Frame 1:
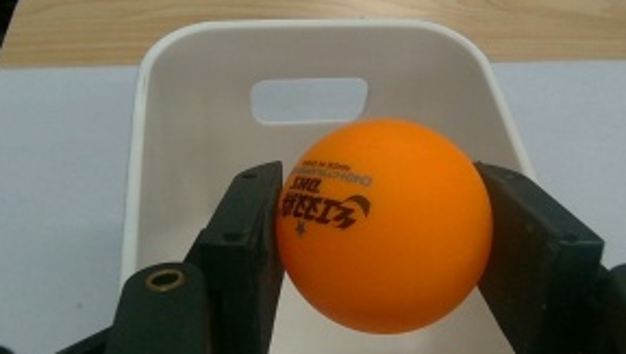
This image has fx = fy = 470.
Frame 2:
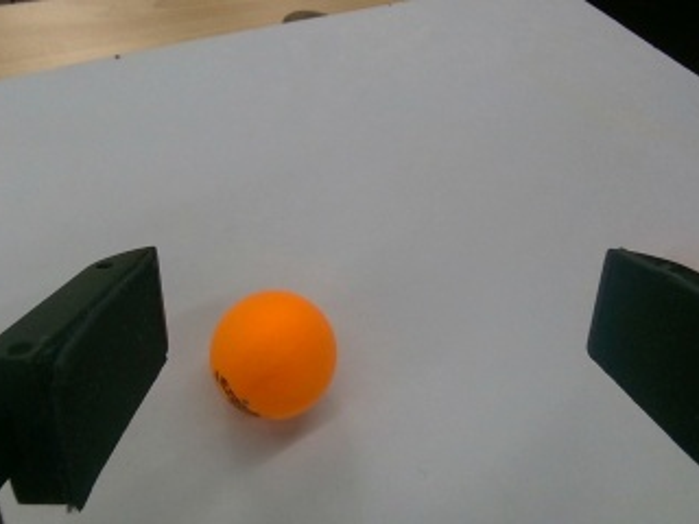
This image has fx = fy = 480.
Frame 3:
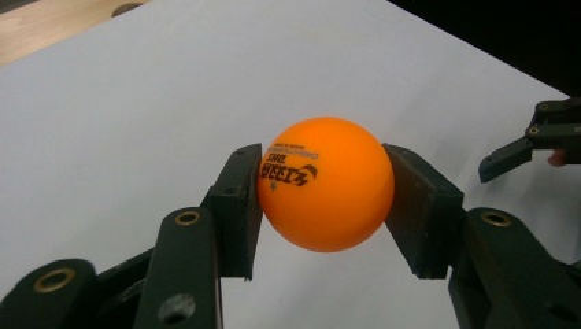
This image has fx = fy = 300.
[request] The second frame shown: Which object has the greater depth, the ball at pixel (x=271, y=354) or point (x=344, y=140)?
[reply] Of the ball at pixel (x=271, y=354) and point (x=344, y=140), the more distant from the viewpoint is point (x=344, y=140).
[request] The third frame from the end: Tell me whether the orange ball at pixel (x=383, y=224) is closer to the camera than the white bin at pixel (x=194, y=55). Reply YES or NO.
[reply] YES
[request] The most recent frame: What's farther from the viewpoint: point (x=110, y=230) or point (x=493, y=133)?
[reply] Comparing how far point (x=110, y=230) and point (x=493, y=133) are from the camera, the farther is point (x=493, y=133).
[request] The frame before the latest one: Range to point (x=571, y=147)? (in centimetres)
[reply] Relative to the camera, point (x=571, y=147) sits at a depth of 29.1 cm.
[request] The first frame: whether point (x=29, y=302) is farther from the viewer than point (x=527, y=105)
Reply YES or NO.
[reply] NO
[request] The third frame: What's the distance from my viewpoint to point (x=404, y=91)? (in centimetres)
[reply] From the lens, point (x=404, y=91) is about 31.3 cm away.
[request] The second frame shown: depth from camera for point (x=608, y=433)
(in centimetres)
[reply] In camera coordinates, point (x=608, y=433) has a depth of 18.6 cm.
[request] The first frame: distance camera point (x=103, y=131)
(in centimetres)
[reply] From the lens, point (x=103, y=131) is about 24.2 cm away.
